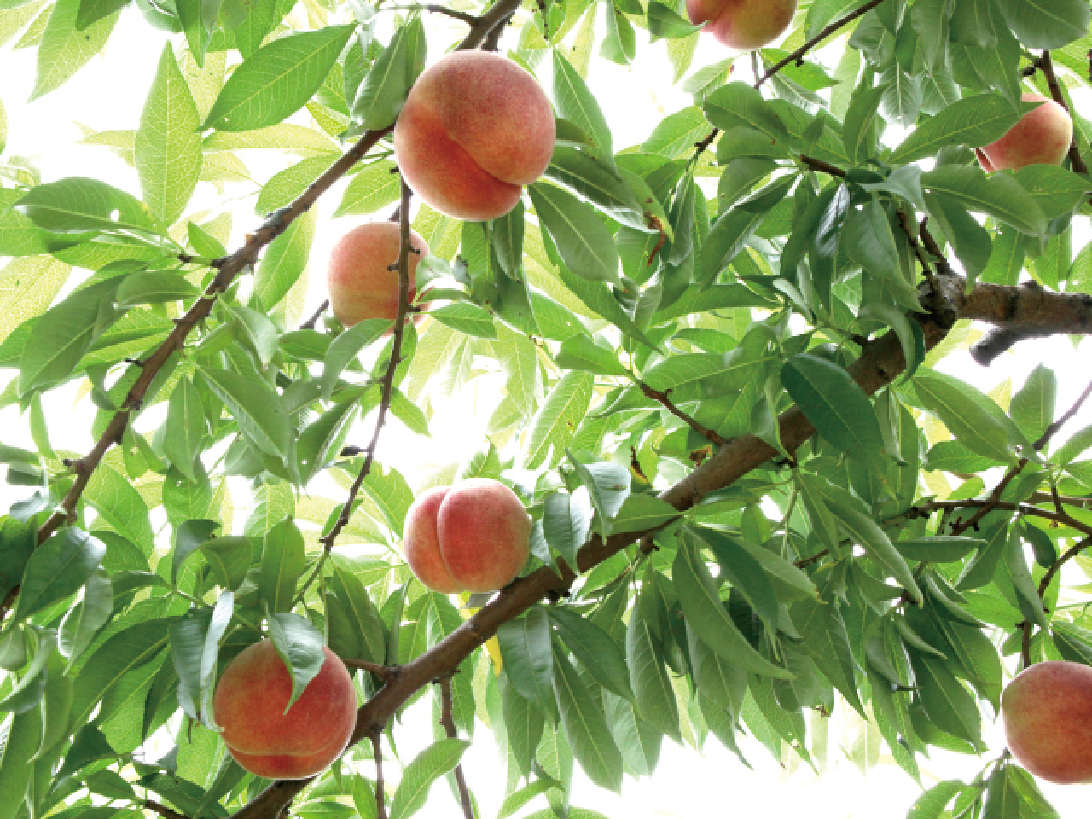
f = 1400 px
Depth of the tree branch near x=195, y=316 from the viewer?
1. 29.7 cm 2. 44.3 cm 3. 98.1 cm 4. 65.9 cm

4.

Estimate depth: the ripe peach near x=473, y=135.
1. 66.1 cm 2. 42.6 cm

1.

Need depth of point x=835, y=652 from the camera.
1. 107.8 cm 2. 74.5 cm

2.

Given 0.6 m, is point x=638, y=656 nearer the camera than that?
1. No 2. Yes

1.

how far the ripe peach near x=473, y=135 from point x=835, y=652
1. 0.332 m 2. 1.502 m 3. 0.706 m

1.

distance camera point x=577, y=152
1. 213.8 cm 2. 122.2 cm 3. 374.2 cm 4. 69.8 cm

4.

